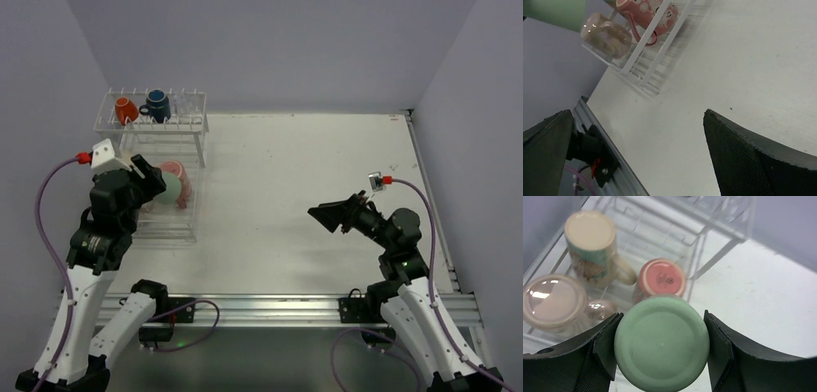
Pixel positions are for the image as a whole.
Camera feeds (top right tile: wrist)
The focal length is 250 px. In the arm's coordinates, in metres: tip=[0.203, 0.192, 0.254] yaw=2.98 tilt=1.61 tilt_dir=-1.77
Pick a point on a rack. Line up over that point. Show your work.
Rack: pixel (653, 66)
Spot straight below the gripper: (807, 193)
Offset right in the image ~ -0.167 m
Offset up in the image ~ 0.284 m
Image right, in the arm's axes = (cos(yaw), sin(yaw)) = (cos(2.98), sin(2.98)) = (-0.987, 0.161)
Image up, in the arm's axes = (-sin(yaw), cos(yaw)) = (-0.161, -0.987)
Move = offset right * image right + offset up * image up = -0.167 * (-0.987, 0.161) + 0.284 * (-0.161, -0.987) = (0.119, -0.307) m
Goal = tip + move = (0.203, 0.192) + (0.119, -0.307) = (0.322, -0.115) m
Distance to move = sqrt(0.119**2 + (-0.307)**2) = 0.329 m
Lined up to begin with (within 0.02 m)? 0.329 >= 0.02, so no
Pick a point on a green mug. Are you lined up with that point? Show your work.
Green mug: pixel (556, 4)
Spot straight below the gripper: (807, 193)
Offset right in the image ~ -0.179 m
Offset up in the image ~ 0.299 m
Image right, in the arm's axes = (cos(yaw), sin(yaw)) = (cos(2.98), sin(2.98)) = (-0.987, 0.161)
Image up, in the arm's axes = (-sin(yaw), cos(yaw)) = (-0.161, -0.987)
Move = offset right * image right + offset up * image up = -0.179 * (-0.987, 0.161) + 0.299 * (-0.161, -0.987) = (0.129, -0.324) m
Goal = tip + move = (0.203, 0.192) + (0.129, -0.324) = (0.332, -0.132) m
Distance to move = sqrt(0.129**2 + (-0.324)**2) = 0.349 m
Lined up (within 0.02 m)? 0.349 >= 0.02, so no
